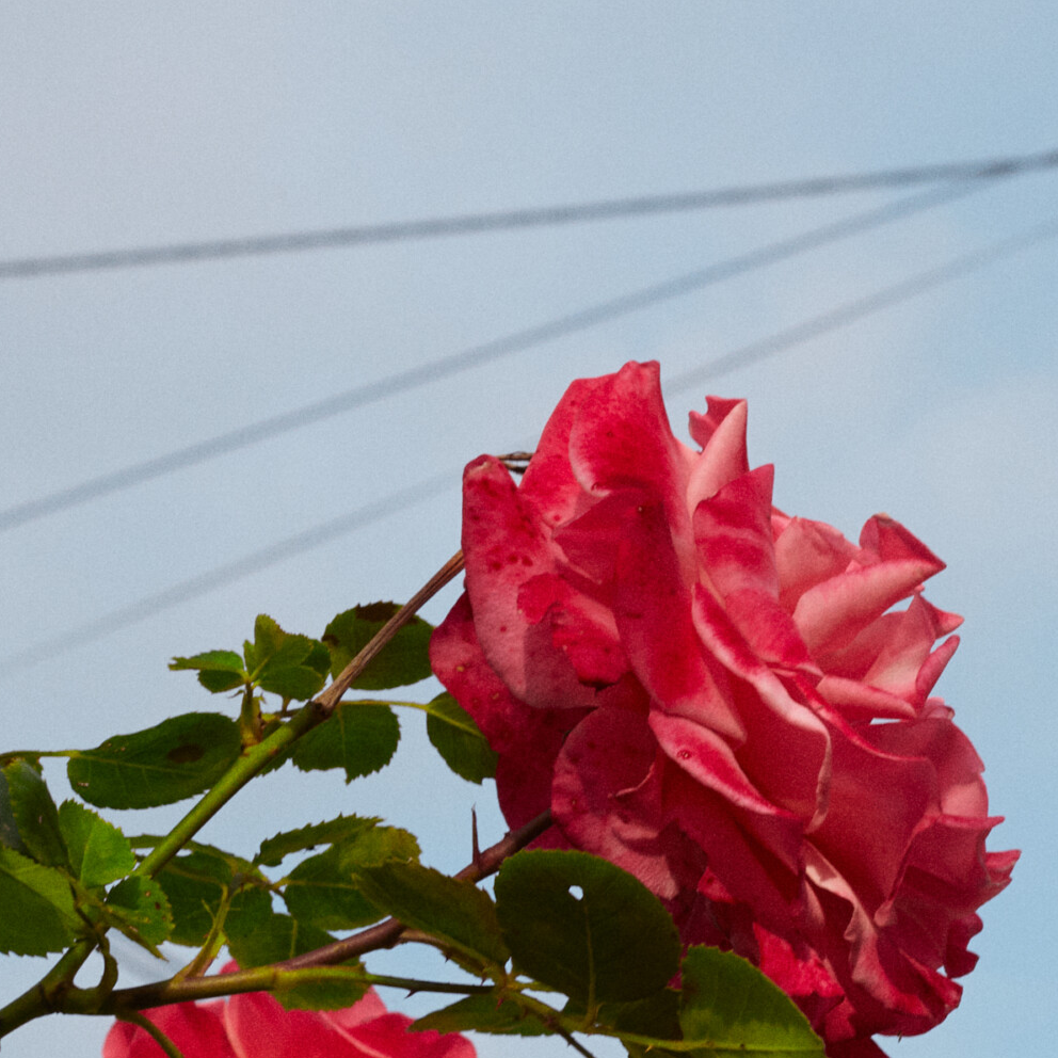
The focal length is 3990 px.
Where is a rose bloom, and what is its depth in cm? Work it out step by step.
Pixel: (726, 707)
Opposite edges: (534, 457), (956, 1000)
Size in pixels = sqrt((956 - 534)^2 + (1000 - 457)^2) = 688 px
True size ≈ 9.1 cm
Depth = focal length * true size / size in pixels = 3990 * 9.1 / 688 = 52.8 cm
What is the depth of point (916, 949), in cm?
54.2
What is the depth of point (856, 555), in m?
0.553
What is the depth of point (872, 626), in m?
0.550
